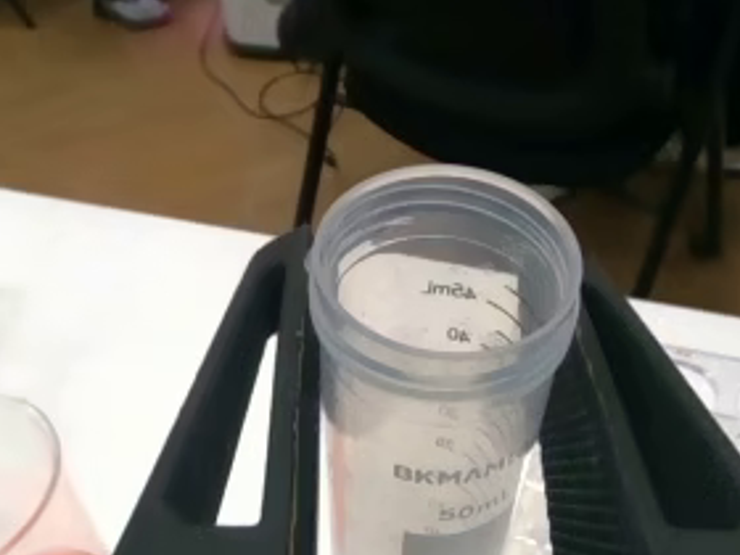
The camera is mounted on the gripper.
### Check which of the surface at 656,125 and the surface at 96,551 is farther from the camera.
I'd go with the surface at 656,125.

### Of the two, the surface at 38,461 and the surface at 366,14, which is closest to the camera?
Should be the surface at 38,461.

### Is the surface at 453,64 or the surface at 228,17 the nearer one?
The surface at 453,64, I think.

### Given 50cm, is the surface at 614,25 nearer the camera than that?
no

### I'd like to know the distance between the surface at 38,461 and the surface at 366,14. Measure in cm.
About 89.2cm.

